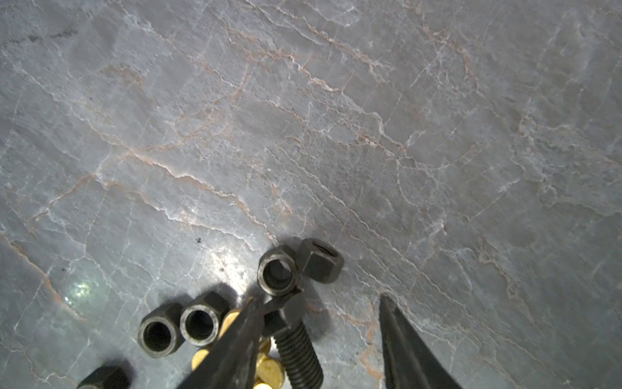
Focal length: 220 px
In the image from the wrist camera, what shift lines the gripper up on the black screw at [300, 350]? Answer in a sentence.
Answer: To line the gripper up with the black screw at [300, 350], it should move 12 mm to the left and 24 mm down.
